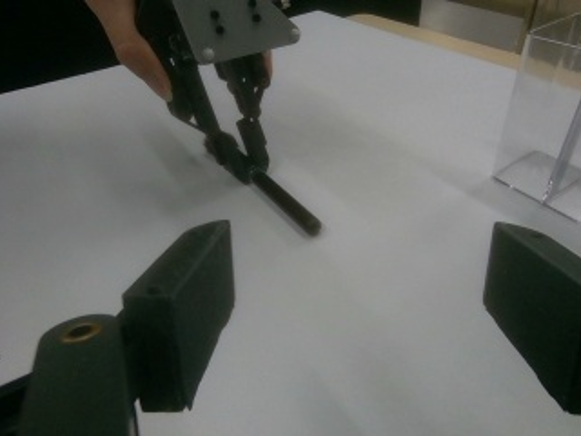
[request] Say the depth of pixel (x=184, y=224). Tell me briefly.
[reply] Depth: 280 mm.
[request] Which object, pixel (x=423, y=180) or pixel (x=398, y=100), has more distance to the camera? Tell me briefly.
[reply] Probably pixel (x=398, y=100).
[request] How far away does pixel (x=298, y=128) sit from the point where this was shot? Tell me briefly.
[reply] About 361 mm.
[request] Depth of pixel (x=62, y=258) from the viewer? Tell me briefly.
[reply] Somewhere near 269 mm.
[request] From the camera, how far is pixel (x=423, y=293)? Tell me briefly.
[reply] Roughly 211 mm from the viewpoint.
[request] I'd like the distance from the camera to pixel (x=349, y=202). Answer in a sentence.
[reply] I'd say 276 mm.
